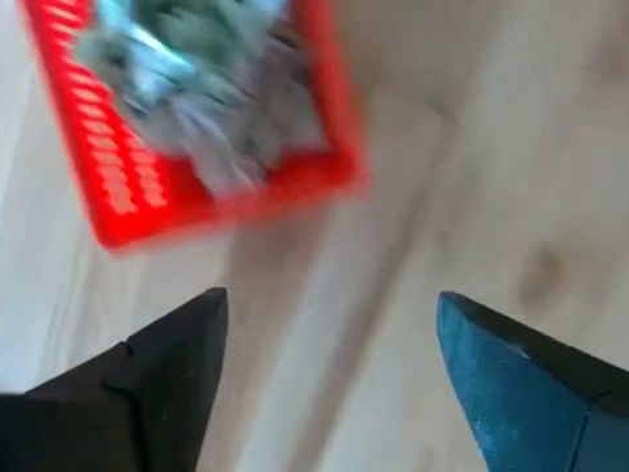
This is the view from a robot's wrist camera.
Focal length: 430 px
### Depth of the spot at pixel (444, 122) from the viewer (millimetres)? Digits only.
203

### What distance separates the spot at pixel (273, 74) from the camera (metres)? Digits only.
0.178

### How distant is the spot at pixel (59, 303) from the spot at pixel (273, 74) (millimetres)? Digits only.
171

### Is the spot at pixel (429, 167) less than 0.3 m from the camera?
Yes

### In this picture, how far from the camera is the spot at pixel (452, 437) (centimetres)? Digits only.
22.3

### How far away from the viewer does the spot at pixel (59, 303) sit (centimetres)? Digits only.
22.9

